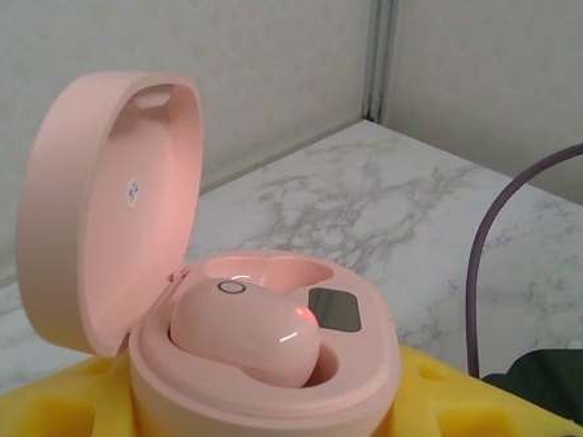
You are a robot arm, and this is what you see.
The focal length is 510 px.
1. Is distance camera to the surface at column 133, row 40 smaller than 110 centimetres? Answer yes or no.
yes
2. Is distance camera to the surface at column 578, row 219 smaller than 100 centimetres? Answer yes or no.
yes
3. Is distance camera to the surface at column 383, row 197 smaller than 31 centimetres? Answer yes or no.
no
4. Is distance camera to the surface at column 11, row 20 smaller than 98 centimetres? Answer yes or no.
yes
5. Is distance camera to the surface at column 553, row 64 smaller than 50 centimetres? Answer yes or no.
no
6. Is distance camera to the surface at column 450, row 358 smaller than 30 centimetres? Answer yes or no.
no
